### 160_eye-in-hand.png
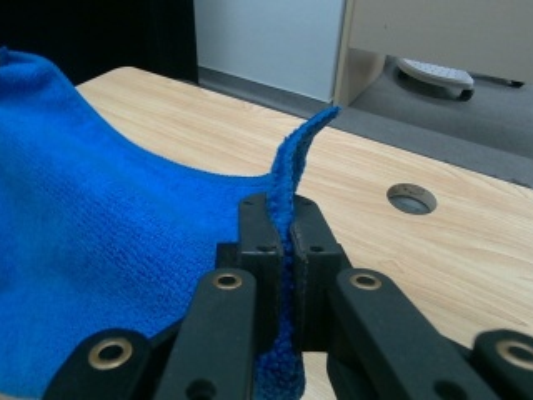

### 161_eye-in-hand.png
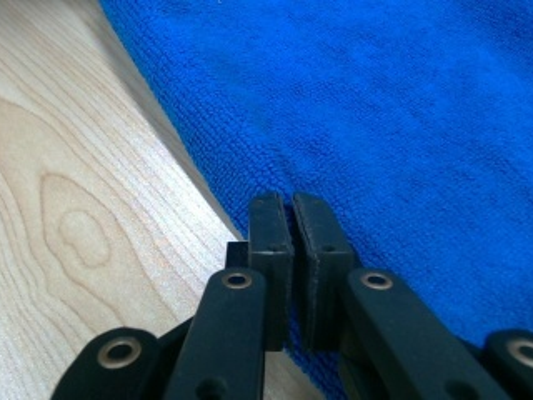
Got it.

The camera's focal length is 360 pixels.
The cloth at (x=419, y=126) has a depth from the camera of 13 centimetres.
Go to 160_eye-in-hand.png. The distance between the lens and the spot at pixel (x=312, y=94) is 165 centimetres.
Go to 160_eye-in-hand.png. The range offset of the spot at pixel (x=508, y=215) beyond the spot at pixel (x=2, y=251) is 17 centimetres.
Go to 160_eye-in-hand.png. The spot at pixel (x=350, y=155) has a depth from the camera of 45 centimetres.
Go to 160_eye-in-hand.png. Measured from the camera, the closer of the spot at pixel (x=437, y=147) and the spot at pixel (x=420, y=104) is the spot at pixel (x=437, y=147).
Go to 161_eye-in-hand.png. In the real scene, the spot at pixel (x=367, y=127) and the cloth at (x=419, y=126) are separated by 2 centimetres, point to point.
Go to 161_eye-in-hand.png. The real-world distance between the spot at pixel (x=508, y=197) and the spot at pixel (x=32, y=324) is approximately 15 centimetres.
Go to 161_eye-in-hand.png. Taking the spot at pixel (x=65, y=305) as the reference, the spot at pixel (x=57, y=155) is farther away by 3 centimetres.
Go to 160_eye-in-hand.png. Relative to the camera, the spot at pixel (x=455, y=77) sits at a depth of 174 centimetres.
